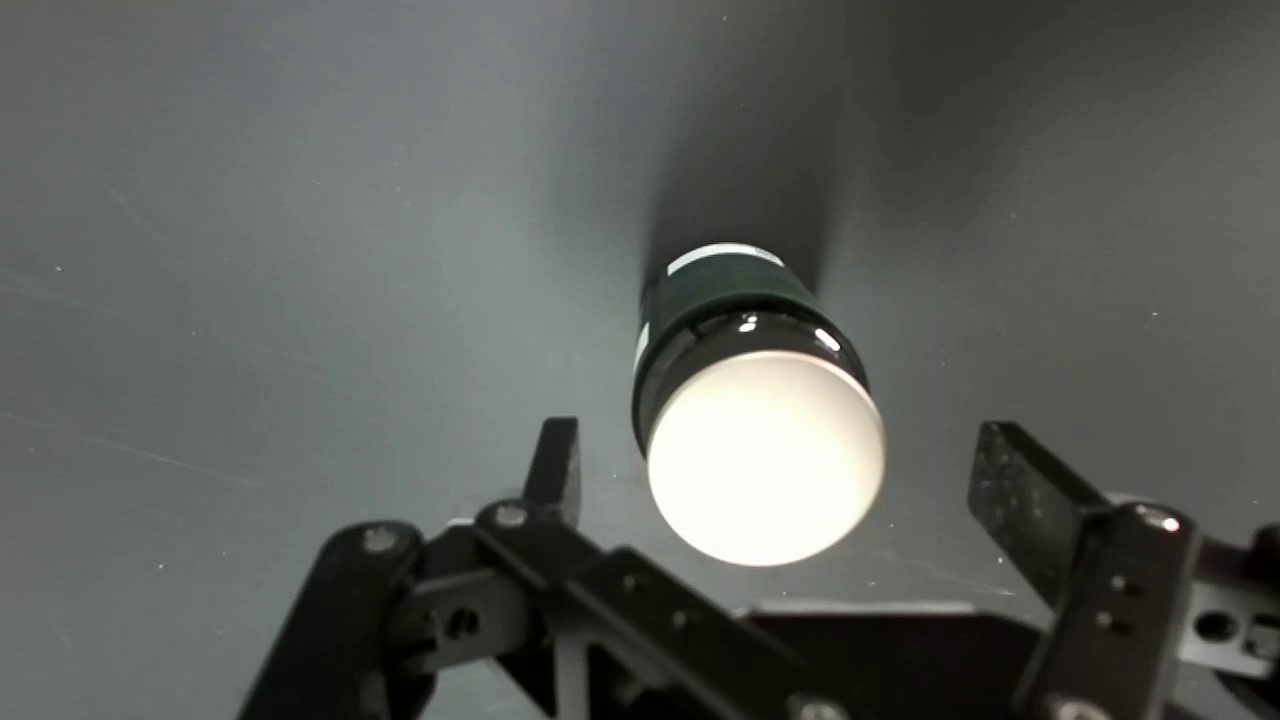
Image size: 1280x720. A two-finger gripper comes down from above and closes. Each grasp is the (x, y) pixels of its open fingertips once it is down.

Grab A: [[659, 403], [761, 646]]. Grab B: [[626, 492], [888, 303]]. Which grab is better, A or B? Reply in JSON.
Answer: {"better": "B", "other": "finger_hits_object"}

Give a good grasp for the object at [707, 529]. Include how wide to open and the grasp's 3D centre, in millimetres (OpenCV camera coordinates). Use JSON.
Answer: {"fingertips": [[598, 449], [900, 360]], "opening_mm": 84, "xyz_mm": [27, 12, 198]}

